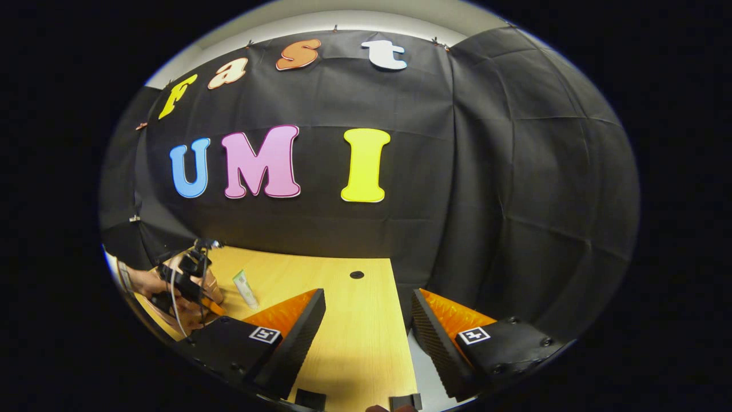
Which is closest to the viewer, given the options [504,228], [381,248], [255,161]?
[504,228]

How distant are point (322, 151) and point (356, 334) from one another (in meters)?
0.68

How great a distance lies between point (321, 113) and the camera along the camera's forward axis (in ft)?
1.89

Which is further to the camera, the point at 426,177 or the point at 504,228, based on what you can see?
the point at 426,177

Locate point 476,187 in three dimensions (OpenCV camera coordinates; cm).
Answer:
(42.2, -10.4, 61.2)

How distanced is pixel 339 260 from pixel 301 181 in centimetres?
42.0

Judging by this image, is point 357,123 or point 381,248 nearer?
point 357,123

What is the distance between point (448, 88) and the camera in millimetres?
581

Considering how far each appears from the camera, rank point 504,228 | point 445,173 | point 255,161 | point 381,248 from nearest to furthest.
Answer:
point 504,228, point 255,161, point 445,173, point 381,248

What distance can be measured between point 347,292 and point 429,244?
0.45m

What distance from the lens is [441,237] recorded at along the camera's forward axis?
0.79 meters

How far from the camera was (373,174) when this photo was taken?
2.200 ft

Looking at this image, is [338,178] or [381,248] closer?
[338,178]

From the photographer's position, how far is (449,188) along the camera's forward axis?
719 mm

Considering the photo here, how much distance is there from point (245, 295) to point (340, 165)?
1.952 feet

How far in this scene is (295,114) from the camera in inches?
22.30

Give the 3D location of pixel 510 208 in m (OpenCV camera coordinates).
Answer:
(0.501, -0.010, 0.495)

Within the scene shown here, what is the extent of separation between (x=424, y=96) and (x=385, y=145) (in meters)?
0.31

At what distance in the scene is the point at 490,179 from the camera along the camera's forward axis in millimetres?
549

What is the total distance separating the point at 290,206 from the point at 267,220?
0.14 meters

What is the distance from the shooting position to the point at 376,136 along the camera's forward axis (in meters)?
0.62

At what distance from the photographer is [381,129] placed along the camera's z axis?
2.032ft

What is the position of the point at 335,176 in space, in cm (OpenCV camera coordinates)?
(-11.8, -14.6, 66.0)
